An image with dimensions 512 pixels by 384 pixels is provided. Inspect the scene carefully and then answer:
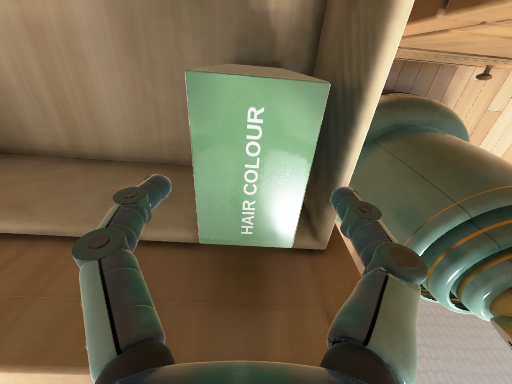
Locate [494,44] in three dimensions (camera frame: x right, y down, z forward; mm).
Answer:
(260, -161, 231)

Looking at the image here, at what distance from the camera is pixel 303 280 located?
149 mm

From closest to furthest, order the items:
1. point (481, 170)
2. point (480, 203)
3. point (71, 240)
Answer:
point (71, 240), point (480, 203), point (481, 170)

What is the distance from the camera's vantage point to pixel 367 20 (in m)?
0.113

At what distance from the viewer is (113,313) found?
1.60 inches

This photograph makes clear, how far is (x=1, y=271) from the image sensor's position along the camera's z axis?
0.136m

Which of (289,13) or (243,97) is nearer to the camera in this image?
(243,97)

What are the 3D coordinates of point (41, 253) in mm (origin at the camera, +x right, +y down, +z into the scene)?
(-152, 44, 150)

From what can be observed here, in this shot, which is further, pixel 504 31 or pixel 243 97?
pixel 504 31

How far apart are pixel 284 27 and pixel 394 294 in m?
0.223

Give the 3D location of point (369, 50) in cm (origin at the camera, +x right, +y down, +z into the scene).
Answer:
(5.9, -7.3, 11.0)

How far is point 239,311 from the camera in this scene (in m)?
0.126

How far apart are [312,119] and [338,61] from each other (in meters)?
0.098

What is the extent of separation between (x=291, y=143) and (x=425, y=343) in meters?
1.214

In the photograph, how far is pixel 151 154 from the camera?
254 millimetres

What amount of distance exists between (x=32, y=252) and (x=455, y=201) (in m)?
0.549

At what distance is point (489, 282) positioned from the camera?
1.094ft

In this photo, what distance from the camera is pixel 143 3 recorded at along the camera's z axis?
0.596ft

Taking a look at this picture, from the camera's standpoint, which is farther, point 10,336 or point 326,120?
point 326,120

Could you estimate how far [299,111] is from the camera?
81 mm

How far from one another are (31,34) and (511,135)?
4.221 feet

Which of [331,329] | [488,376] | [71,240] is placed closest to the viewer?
[331,329]
